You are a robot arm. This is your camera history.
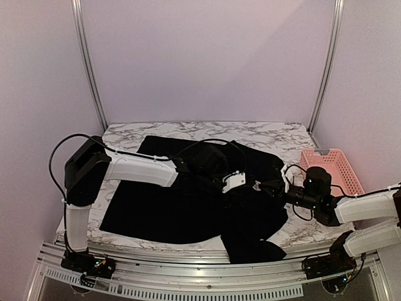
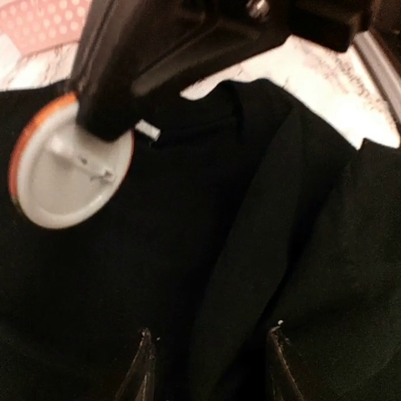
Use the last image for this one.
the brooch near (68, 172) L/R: left
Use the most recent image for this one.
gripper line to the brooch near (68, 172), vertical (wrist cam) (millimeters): 63 up
